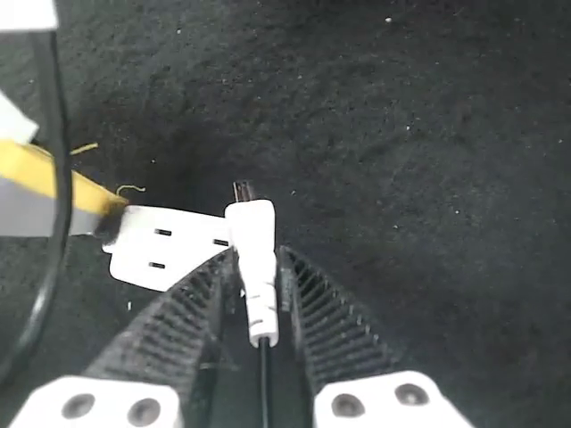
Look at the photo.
How far is pixel (537, 16) from me, looking through this camera? No need to be exact.
0.16 metres
Estimate the distance between the camera and pixel (512, 382). No need to be exact.
0.15 metres
How far is pixel (548, 62) from me, looking through this camera? No need to be exact.
0.16 metres
0.3 metres: is pixel (464, 68) farther than that from the camera? True or false?
false
